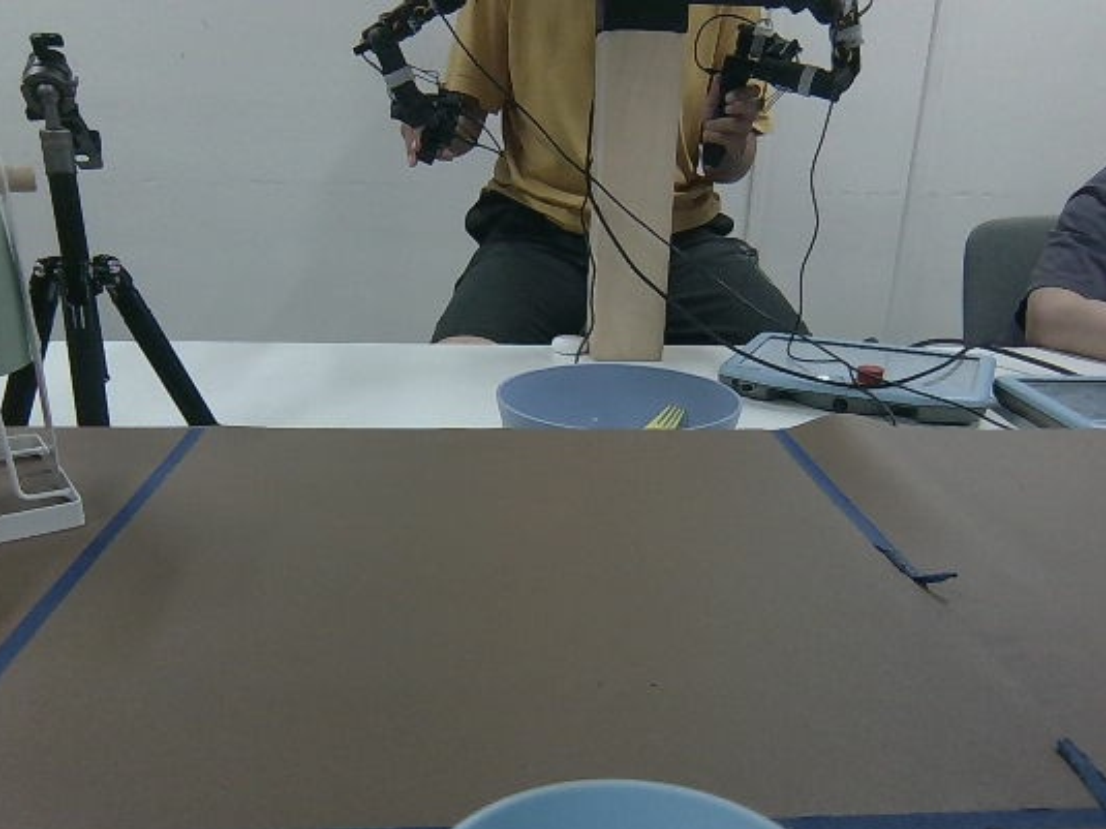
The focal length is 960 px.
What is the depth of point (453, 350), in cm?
127.9
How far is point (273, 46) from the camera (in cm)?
219.7
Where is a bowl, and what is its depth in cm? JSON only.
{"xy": [592, 393], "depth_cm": 84.6}
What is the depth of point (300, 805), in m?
0.312
